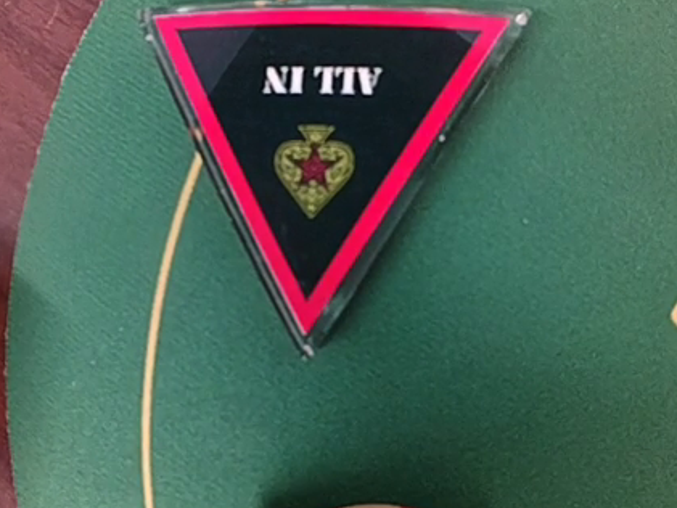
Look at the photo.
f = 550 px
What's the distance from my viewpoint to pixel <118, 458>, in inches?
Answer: roughly 3.9 inches
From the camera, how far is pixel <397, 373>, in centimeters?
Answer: roughly 9.3 centimeters
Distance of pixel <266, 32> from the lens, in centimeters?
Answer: roughly 8.5 centimeters
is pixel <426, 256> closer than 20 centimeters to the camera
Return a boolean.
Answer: true
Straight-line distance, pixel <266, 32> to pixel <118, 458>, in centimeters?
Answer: roughly 8.5 centimeters
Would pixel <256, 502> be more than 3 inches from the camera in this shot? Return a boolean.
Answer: true
